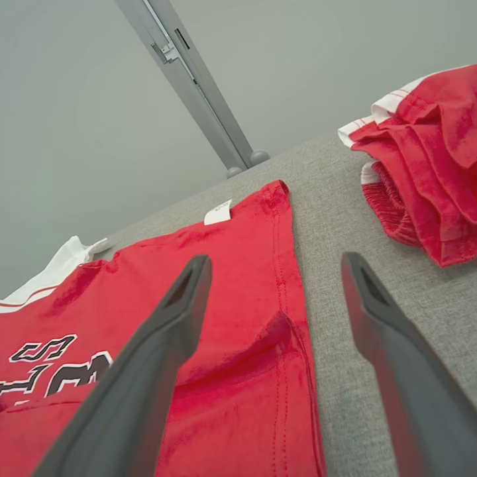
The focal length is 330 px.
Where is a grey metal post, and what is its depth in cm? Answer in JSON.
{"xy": [199, 80], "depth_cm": 58.6}
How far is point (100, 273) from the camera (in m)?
0.34
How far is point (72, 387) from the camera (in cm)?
23.3
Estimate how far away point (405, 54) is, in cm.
57.8
